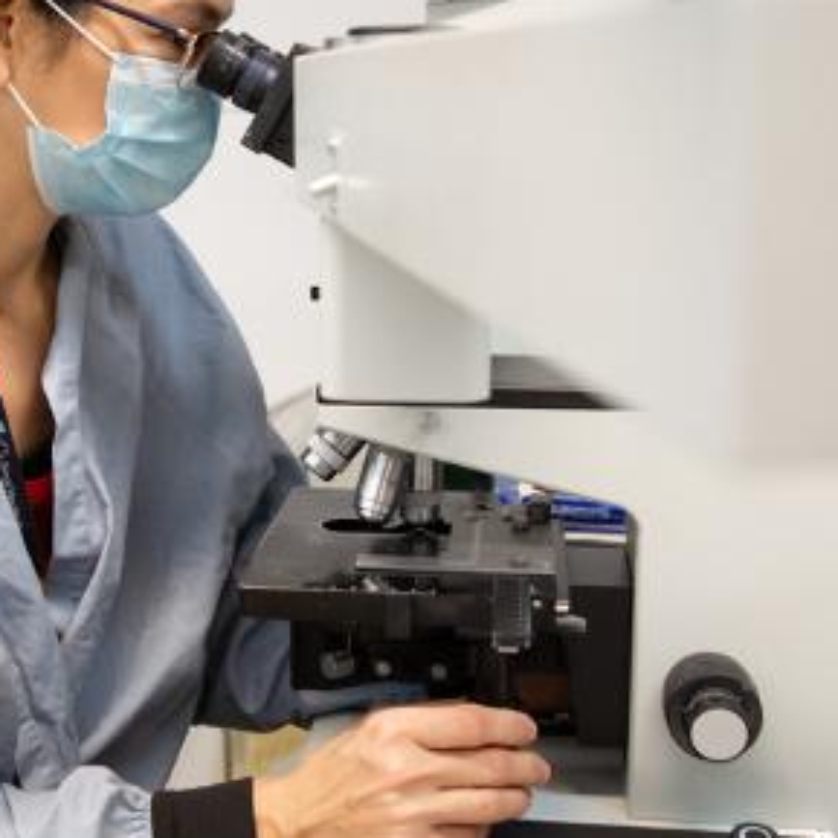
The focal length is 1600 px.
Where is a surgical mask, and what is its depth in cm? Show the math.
Pixel: (129, 143)
Endpoints: (39, 192), (210, 94)
Size in the image = √((210 − 39)² + (192 − 94)²) = 197 px
Actual size ≈ 13.5 cm
Distance from the camera = focal length × actual size ÷ size in the image = 1600 × 13.5 ÷ 197 = 109.6 cm
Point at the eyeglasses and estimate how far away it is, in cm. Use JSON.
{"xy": [172, 30], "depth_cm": 106.7}
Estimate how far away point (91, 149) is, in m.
1.08
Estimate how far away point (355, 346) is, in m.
0.85
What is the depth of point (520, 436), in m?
0.88
